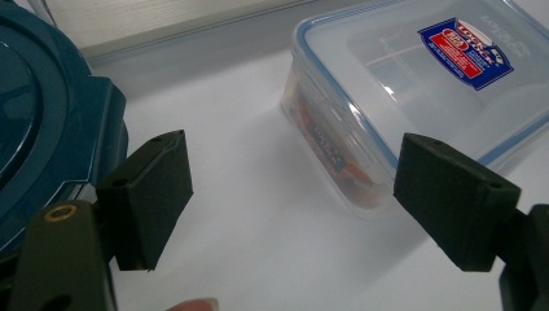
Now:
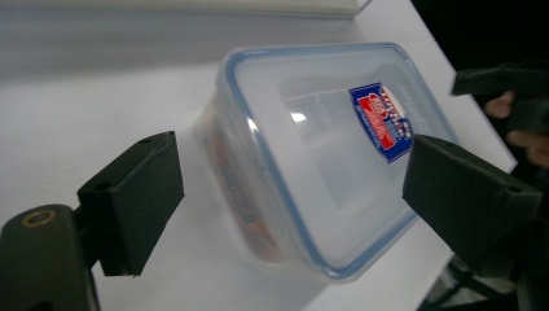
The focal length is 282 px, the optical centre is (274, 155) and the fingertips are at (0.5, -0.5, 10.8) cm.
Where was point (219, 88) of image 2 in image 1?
[294, 54]
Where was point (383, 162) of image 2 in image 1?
[470, 90]
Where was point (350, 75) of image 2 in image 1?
[418, 18]
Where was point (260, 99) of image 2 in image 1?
[332, 54]
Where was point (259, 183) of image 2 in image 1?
[343, 123]
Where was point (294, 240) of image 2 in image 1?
[383, 164]
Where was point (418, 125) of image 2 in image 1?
[513, 49]
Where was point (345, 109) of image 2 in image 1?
[417, 49]
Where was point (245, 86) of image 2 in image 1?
[316, 46]
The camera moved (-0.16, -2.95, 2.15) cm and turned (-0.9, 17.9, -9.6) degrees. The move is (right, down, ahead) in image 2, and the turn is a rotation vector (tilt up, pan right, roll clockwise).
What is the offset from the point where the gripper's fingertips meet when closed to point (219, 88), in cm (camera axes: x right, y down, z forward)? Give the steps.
Match in image 1: (294, 54)
Lens distortion: small
Without the rotation = (294, 54) rotated by (0.9, -17.9, 9.6) degrees = (222, 44)
Parallax in y = 44 - 88 = -44 px
Pixels from centre = 44 - 155 = -111 px
Depth = (focal length * move down - pixels from centre * move ahead) / parallax = (282 * (-2.95) - (-111) * 2.15) / (-44) = (-831.9 - (-238.65)) / (-44) = -593.25 / (-44) = 13.5 cm
Right of the camera = (x - centre x) * depth / focal length = (219 - 274) * 13.5 / 282 = -2.6 cm
Down from the camera = (y - centre y) * depth / focal length = (88 - 155) * 13.5 / 282 = -3.2 cm
From the fingertips = (right, down, depth) - fingertips = (-2.6, -3.2, 13.5) - (0.5, -0.5, 10.8) = (-3.1, -2.7, 2.7) cm
Between the fingers? no
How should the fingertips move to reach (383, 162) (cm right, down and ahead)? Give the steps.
Match in image 1: (470, 90)
Lens distortion: small
Without the rotation = (470, 90) rotated by (0.9, -17.9, 9.6) degrees = (367, 117)
Parallax in y = 117 - 162 = -45 px
Pixels from centre = 117 - 155 = -38 px
Depth = (focal length * move down - pixels from centre * move ahead) / parallax = (282 * (-2.95) - (-38) * 2.15) / (-45) = (-831.9 - (-81.7)) / (-45) = -750.2 / (-45) = 16.7 cm
Right of the camera = (x - centre x) * depth / focal length = (383 - 274) * 16.7 / 282 = 6.5 cm
Down from the camera = (y - centre y) * depth / focal length = (162 - 155) * 16.7 / 282 = 0.4 cm
From the fingertips = (right, down, depth) - fingertips = (6.5, 0.4, 16.7) - (0.5, -0.5, 10.8) = (6.0, 0.9, 5.9) cm
Between the fingers? no
